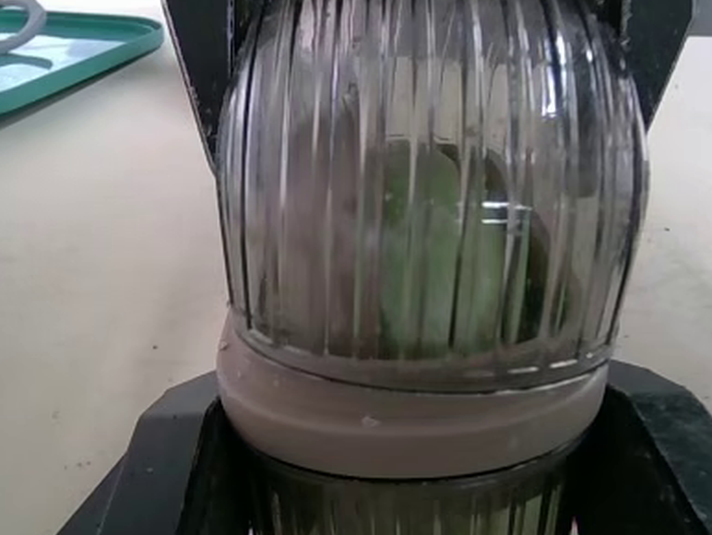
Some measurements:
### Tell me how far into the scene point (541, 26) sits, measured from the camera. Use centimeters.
Estimated at 6.6 centimeters.

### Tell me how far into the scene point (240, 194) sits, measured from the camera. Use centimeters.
Estimated at 6.7 centimeters.

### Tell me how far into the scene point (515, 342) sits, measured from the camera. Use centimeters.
Estimated at 6.4 centimeters.

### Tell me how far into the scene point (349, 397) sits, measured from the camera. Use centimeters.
Estimated at 6.5 centimeters.

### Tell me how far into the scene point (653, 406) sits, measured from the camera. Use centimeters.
Estimated at 7.2 centimeters.

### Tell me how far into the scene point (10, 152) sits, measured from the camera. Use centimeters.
Estimated at 34.1 centimeters.

